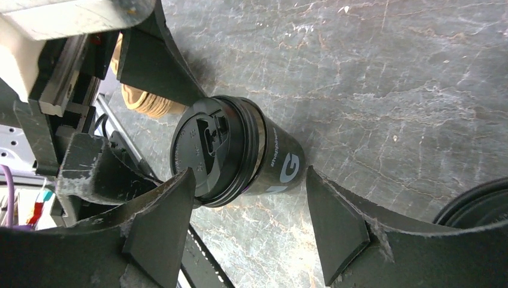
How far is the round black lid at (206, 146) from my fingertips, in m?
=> The fingertips are 0.060 meters from the round black lid at (206, 146).
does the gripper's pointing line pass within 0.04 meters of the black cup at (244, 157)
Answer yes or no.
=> yes
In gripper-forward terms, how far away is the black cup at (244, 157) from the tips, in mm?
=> The black cup at (244, 157): 27 millimeters.
